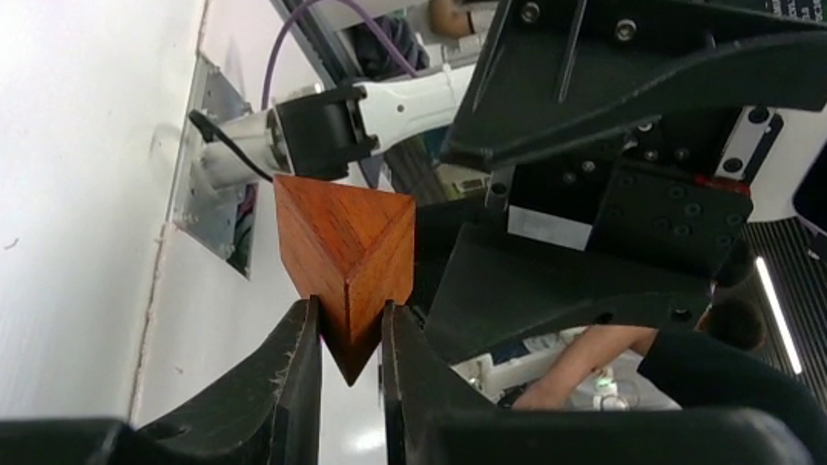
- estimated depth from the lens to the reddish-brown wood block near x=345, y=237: 13.6 centimetres
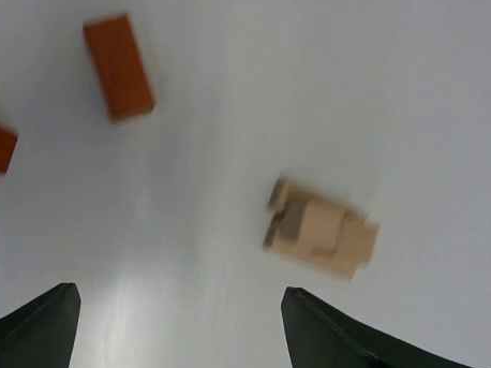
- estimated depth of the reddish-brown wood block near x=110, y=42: 26.0 centimetres
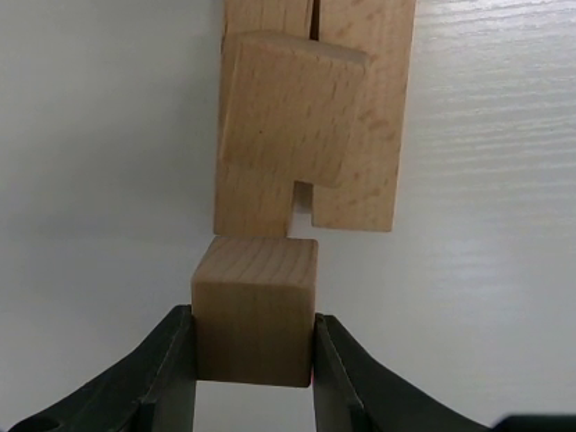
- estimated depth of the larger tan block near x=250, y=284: 12.8 centimetres
